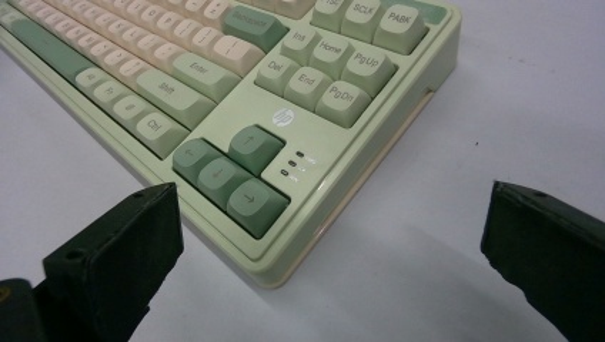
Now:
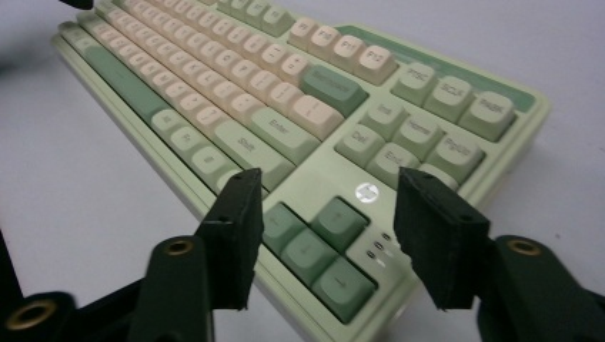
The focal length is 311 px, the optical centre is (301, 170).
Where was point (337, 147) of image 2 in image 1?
[256, 80]
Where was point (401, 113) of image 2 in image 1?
[314, 37]
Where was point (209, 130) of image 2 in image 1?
[131, 81]
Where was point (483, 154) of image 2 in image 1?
[395, 67]
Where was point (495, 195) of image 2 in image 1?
[420, 115]
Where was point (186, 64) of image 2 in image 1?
[111, 24]
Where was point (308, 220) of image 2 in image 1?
[226, 150]
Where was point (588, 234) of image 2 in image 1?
[505, 138]
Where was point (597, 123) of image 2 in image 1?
[517, 38]
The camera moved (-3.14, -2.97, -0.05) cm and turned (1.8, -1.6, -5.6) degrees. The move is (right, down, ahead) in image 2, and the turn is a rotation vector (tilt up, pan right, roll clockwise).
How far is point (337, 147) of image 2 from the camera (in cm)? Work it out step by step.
In image 1: (256, 80)
Lens distortion: small
With the camera's turn undone = (256, 80) rotated by (-1.8, 1.6, 5.6) degrees = (274, 87)
Disparity in x = 274 − 337 = -63 px
Pixels from centre = 274 − 301 = -27 px
Depth = (focal length × move right − pixels from centre × move ahead) ÷ disparity = (311 × (-3.14) − (-27) × (-0.05)) ÷ (-63) = (-976.54 − 1.35) ÷ (-63) = -977.89 ÷ (-63) = 15.5 cm
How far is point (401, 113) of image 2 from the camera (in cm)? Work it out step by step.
In image 1: (314, 37)
Lens distortion: small
With the camera's turn undone = (314, 37) rotated by (-1.8, 1.6, 5.6) degrees = (335, 50)
Disparity in x = 335 − 401 = -66 px
Pixels from centre = 335 − 301 = 34 px
Depth = (focal length × move right − pixels from centre × move ahead) ÷ disparity = (311 × (-3.14) − 34 × (-0.05)) ÷ (-66) = (-976.54 − (-1.7)) ÷ (-66) = -974.84 ÷ (-66) = 14.8 cm
